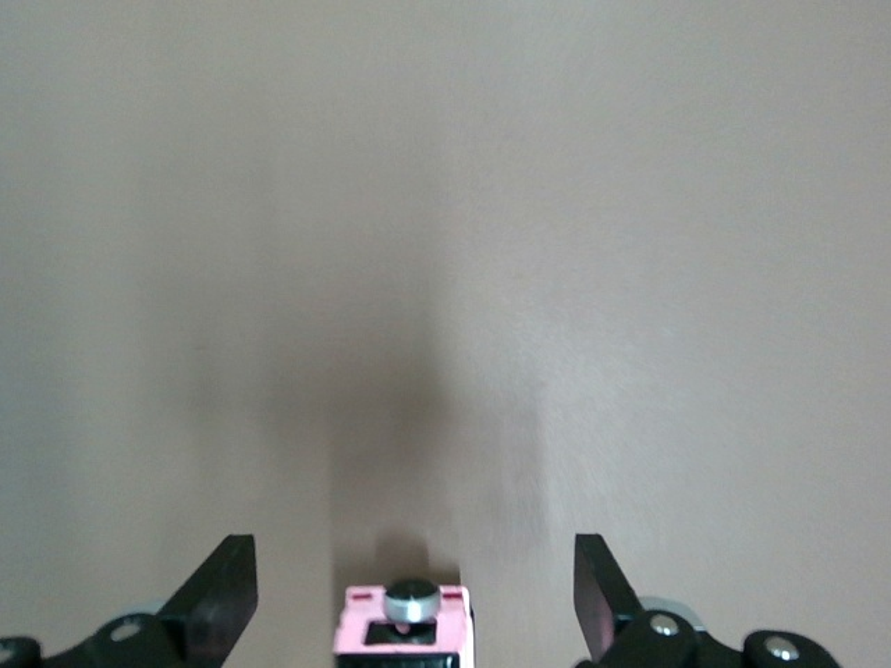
Let's figure out how wide the small round silver knob seen at (412, 603) is. Use centimetres. Just the number. 1.9
depth of the small round silver knob seen at (412, 603)
Use centimetres. Just the number. 18.6
